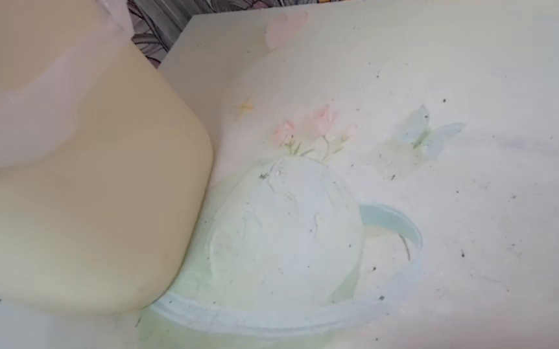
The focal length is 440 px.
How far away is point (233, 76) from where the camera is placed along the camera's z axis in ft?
1.540

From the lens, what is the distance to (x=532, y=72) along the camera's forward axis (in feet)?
0.871

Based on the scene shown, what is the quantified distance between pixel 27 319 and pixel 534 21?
1.630 feet

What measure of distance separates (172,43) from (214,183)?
1.024ft

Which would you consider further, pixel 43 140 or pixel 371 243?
pixel 371 243

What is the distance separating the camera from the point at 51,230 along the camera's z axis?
284 millimetres

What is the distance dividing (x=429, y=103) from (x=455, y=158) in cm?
5.1

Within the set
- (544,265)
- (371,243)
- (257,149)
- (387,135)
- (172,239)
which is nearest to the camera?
(544,265)

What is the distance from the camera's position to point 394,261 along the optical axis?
24.7 cm

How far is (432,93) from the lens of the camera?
0.304 m

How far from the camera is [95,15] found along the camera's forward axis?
0.960 feet

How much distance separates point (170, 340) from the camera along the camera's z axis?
0.317 m

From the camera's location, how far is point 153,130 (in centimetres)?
33.9

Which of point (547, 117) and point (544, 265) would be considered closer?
point (544, 265)

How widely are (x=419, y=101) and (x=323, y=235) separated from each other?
0.111 meters

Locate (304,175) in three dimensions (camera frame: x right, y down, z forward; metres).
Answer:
(0.020, 0.003, 0.331)

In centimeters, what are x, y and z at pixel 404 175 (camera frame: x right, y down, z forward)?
(8.2, 0.2, 27.8)

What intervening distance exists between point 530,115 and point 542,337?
0.417ft

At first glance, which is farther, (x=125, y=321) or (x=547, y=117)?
(x=125, y=321)

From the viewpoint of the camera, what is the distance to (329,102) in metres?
0.362

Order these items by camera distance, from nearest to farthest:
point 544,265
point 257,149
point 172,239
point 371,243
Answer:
point 544,265 → point 371,243 → point 172,239 → point 257,149

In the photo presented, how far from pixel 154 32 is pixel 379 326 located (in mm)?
512

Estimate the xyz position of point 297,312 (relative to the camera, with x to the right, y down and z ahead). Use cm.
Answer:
(1.2, 8.2, 26.6)
